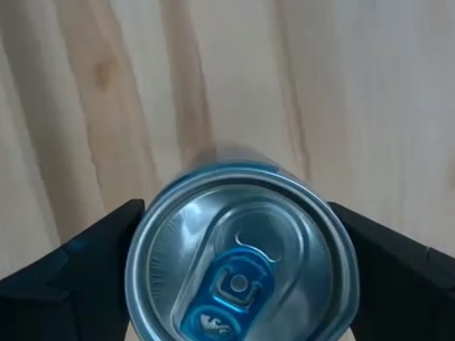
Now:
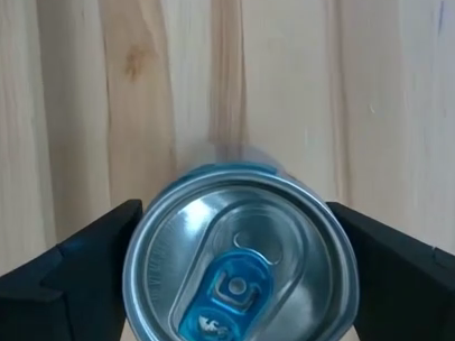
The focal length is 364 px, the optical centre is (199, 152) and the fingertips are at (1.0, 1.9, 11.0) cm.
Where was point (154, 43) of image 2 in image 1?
[115, 54]
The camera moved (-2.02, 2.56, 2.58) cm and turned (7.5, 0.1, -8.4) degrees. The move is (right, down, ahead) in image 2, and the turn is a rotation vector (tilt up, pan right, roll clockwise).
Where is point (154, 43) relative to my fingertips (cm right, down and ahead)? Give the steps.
In image 1: (115, 54)
Lens distortion: small
With the camera's turn undone = (115, 54) rotated by (-7.5, -0.1, 8.4) degrees = (128, 93)
Shift in y = 93 - 43 = 50 px
Pixels from centre = 93 - 152 = -59 px
Depth = (focal length · move down - pixels from centre · move ahead) / shift = (364 · 2.56 - (-59) · 2.58) / 50 = (931.84 - (-152.22)) / 50 = 1084.06 / 50 = 21.7 cm
Right of the camera = (x - centre x) · depth / focal length = (154 - 199) · 21.7 / 364 = -2.7 cm
Down from the camera = (y - centre y) · depth / focal length = (43 - 152) · 21.7 / 364 = -6.5 cm
Offset = (right, down, depth) - fingertips = (-2.7, -6.5, 21.7) - (1.0, 1.9, 11.0) = (-3.7, -8.4, 10.7) cm
Is that point where the fingertips would close? no
